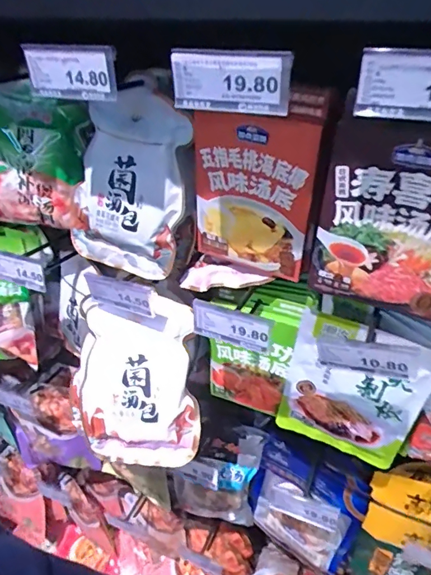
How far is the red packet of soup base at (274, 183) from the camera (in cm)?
48.6
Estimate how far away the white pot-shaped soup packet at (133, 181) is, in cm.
54.7
